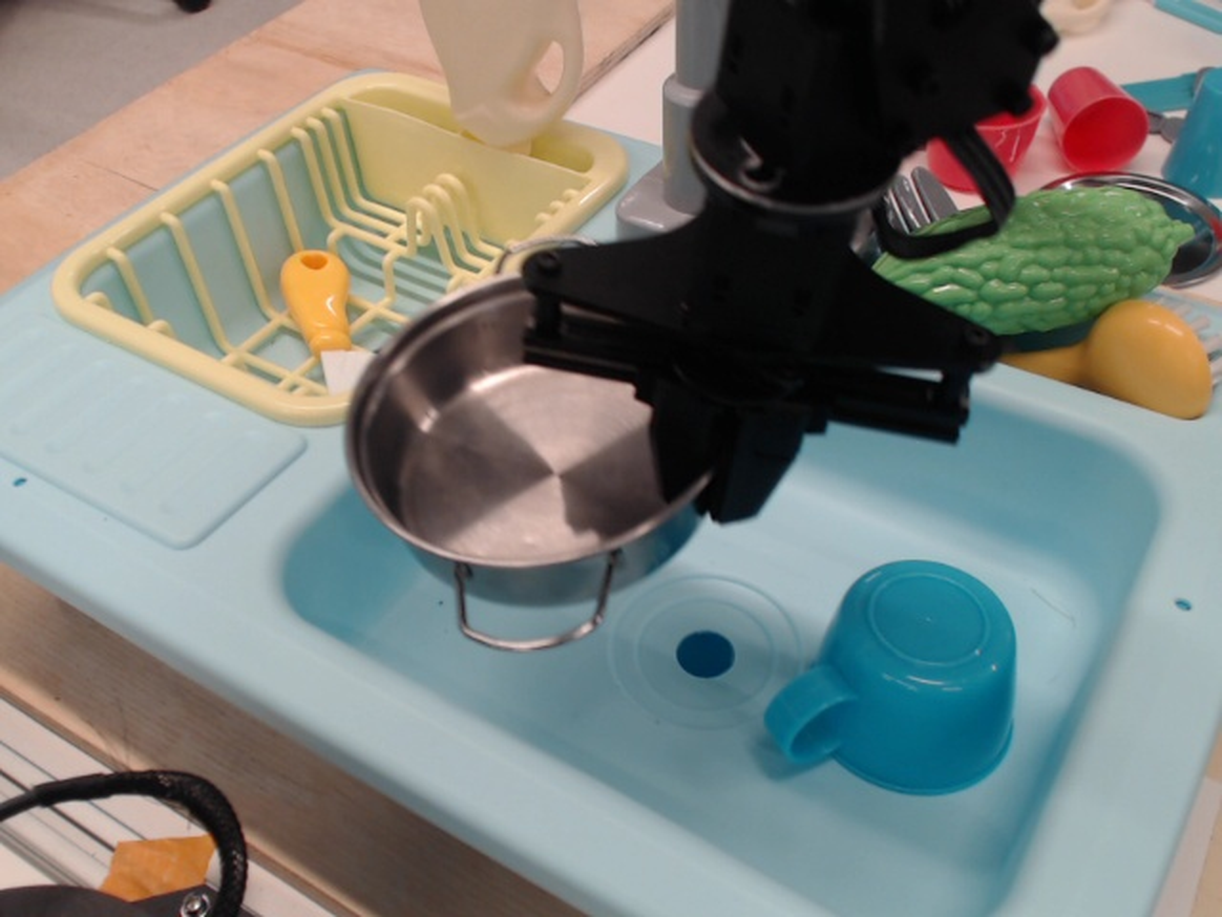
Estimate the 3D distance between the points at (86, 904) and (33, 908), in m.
0.01
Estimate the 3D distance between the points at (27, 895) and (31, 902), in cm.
0.2
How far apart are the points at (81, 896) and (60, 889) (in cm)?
0.6
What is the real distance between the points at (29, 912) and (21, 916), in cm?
0.2
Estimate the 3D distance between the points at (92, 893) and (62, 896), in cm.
0.7
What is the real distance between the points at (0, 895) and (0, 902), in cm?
0.2
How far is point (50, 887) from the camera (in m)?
0.27
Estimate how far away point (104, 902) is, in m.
0.26
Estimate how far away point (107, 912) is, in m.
0.26
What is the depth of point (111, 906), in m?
0.26
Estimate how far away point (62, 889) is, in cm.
26.5
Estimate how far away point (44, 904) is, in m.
0.26
